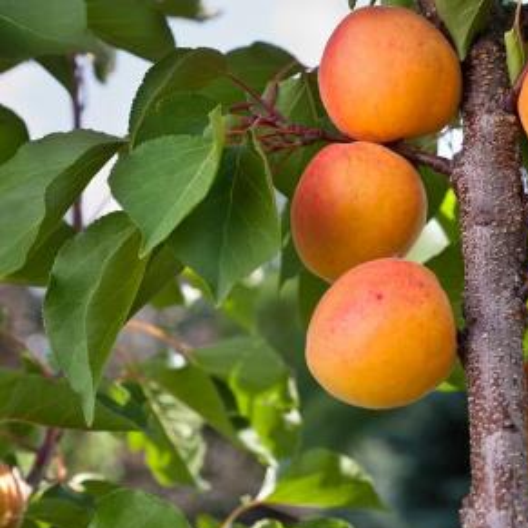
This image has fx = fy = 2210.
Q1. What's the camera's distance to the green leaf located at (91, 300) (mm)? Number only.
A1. 745

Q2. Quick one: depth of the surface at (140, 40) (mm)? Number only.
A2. 929

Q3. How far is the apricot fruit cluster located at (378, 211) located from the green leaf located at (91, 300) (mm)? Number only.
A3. 101

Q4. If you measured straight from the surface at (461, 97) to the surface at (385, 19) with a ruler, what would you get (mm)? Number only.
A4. 38

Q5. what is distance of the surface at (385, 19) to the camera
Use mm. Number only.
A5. 755

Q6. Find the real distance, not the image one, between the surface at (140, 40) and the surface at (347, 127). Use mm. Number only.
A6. 199

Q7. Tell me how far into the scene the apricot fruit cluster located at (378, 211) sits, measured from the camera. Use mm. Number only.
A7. 745

